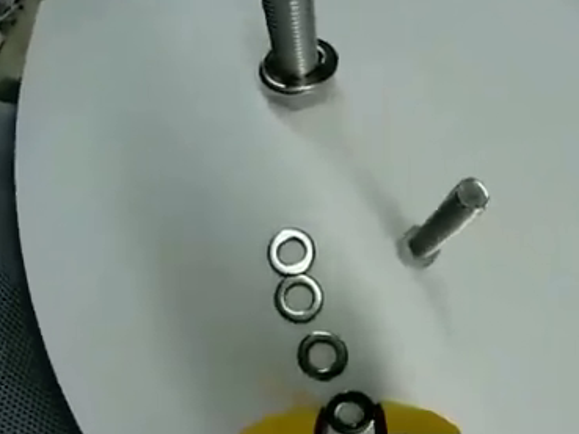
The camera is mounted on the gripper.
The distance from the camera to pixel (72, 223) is 15.9 centimetres.
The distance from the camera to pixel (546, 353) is 10.6 centimetres.
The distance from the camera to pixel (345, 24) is 17.4 centimetres.
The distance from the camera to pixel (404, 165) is 14.2 centimetres.
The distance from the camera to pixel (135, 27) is 20.6 centimetres.
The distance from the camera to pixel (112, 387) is 12.9 centimetres.
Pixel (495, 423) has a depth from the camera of 10.1 centimetres.
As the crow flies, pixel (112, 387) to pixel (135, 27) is 24.1 centimetres.
